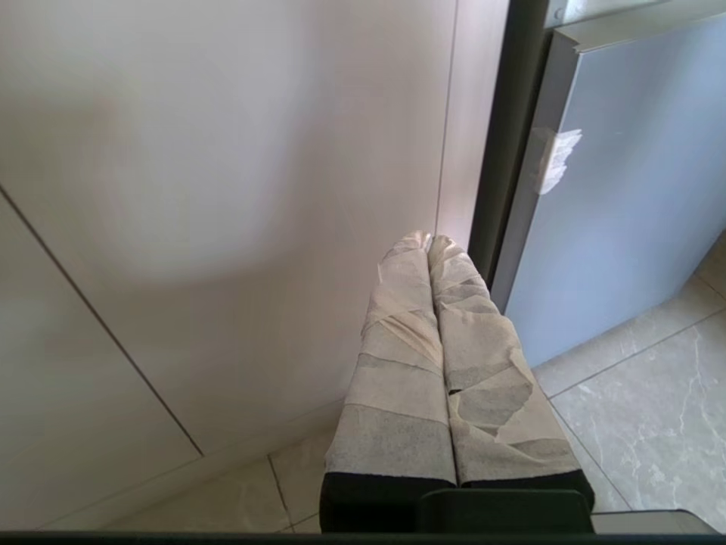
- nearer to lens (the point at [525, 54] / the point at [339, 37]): The point at [339, 37].
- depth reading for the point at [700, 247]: 1063mm.
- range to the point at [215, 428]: 913mm.
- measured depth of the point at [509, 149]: 680mm.
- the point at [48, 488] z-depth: 833mm.
